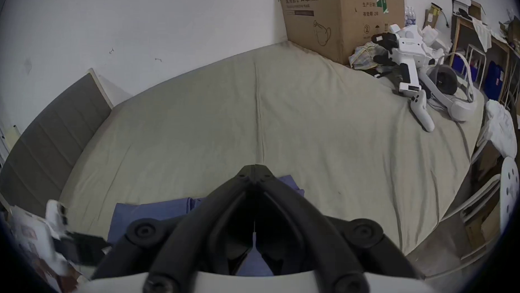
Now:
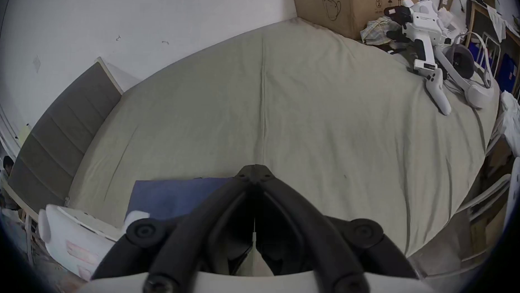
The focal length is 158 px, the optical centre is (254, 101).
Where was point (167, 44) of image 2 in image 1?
[160, 61]
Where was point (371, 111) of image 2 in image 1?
[360, 133]
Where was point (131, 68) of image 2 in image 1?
[123, 82]
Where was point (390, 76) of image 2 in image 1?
[376, 99]
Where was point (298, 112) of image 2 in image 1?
[293, 135]
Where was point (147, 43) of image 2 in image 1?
[140, 59]
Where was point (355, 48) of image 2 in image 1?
[343, 73]
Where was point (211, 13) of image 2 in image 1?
[205, 33]
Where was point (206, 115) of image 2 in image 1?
[203, 137]
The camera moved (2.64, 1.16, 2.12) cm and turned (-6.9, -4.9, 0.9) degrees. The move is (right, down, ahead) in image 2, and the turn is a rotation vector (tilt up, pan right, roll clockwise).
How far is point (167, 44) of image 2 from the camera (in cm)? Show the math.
In image 1: (160, 61)
Lens distortion: too large to triangulate
Estimated depth ≈ 93.8 cm
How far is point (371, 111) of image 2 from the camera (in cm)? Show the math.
In image 1: (360, 133)
Lens distortion: too large to triangulate
Estimated depth ≈ 26.4 cm
